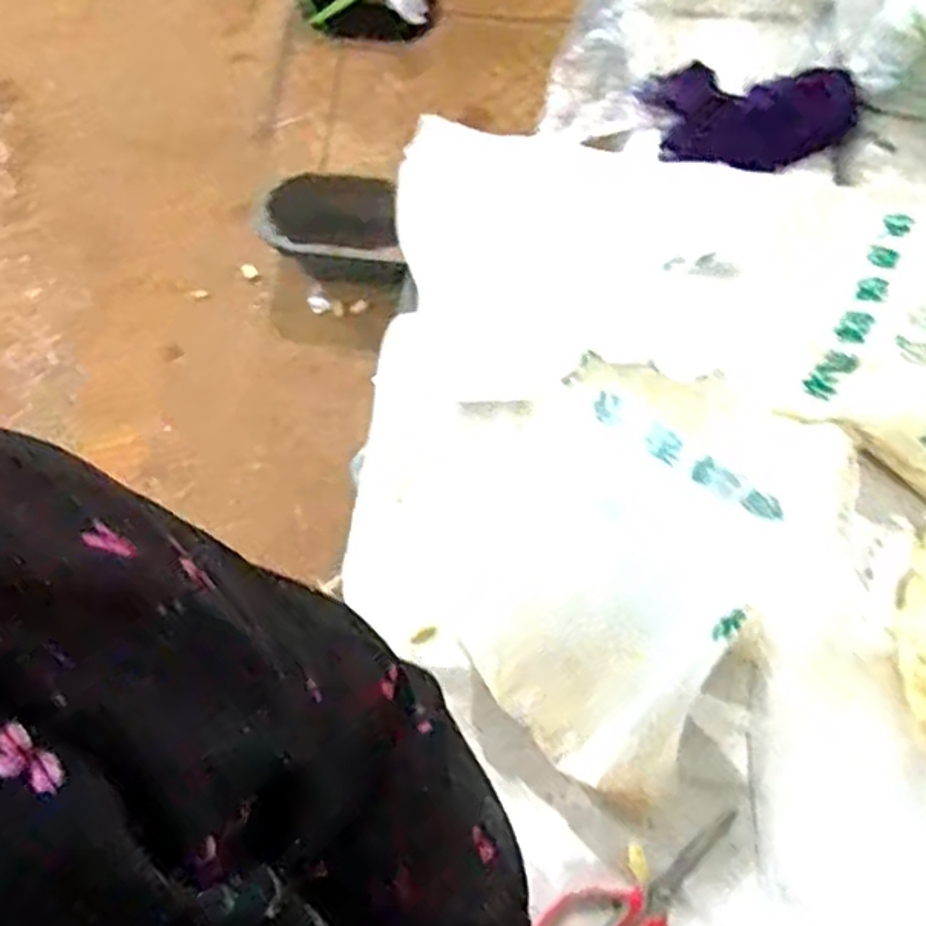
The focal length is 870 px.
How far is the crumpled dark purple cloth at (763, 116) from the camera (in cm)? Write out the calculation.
Edge pixels: (637, 97), (862, 107)
True size ≈ 30.4 cm
Apparent size = √((862 − 637)² + (107 − 97)²) = 225 px
Depth = focal length × true size / apparent size = 870 × 30.4 / 225 = 117.5 cm
